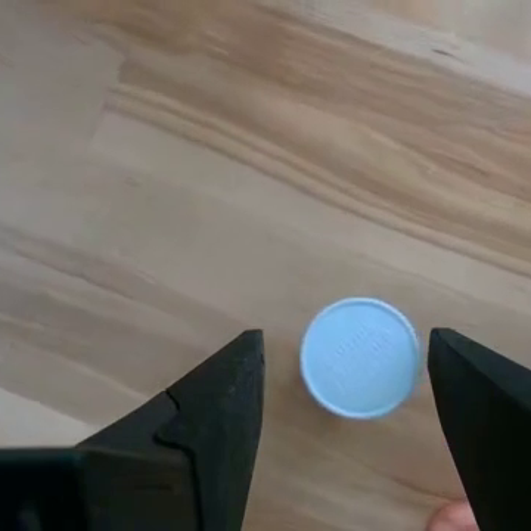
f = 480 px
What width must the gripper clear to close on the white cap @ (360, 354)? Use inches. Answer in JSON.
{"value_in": 1.0}
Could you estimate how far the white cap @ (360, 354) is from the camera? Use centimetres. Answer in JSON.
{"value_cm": 10.0}
